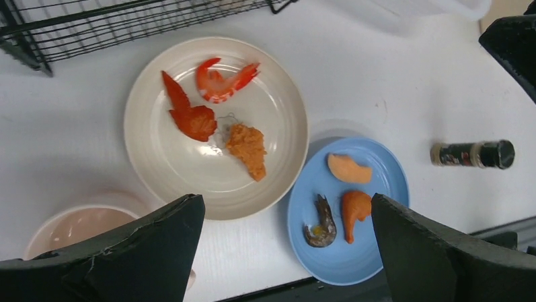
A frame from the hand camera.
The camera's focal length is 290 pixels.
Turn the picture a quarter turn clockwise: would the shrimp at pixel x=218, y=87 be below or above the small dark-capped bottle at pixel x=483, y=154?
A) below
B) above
B
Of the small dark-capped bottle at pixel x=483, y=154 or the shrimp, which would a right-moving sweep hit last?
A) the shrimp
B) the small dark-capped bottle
B
